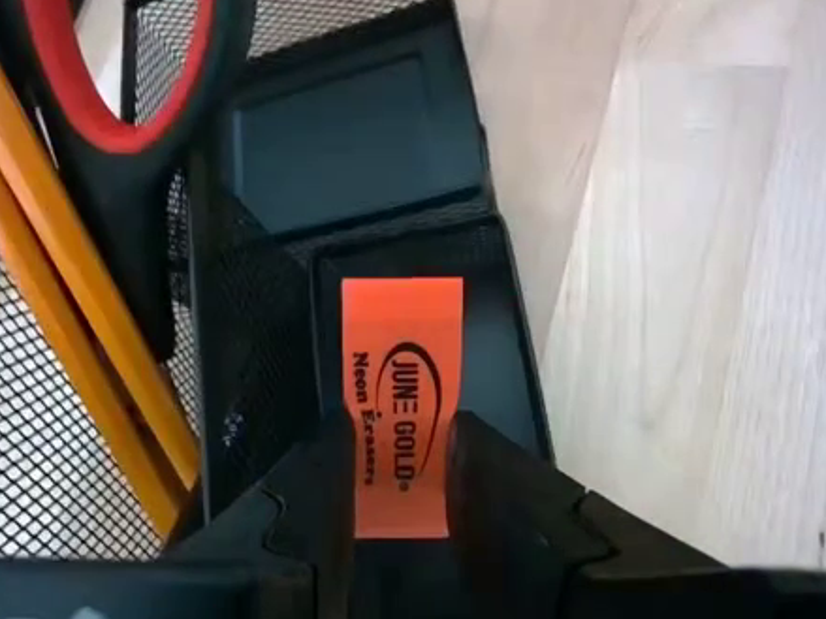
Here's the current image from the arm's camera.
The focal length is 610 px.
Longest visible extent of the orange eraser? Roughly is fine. Roughly 5 cm.
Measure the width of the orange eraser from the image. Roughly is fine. Roughly 2 cm.
